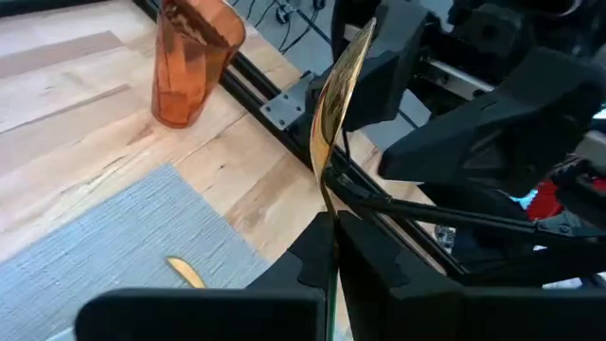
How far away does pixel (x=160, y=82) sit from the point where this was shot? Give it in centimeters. 36.0
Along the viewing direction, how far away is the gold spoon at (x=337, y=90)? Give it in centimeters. 9.6
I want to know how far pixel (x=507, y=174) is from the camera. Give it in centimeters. 13.8
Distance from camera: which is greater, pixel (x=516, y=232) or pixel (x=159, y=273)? pixel (x=516, y=232)
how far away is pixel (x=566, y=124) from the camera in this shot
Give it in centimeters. 11.5
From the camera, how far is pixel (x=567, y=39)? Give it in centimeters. 13.3
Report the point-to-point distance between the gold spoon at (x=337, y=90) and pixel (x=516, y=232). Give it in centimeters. 42.2
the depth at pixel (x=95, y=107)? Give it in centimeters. 37.4
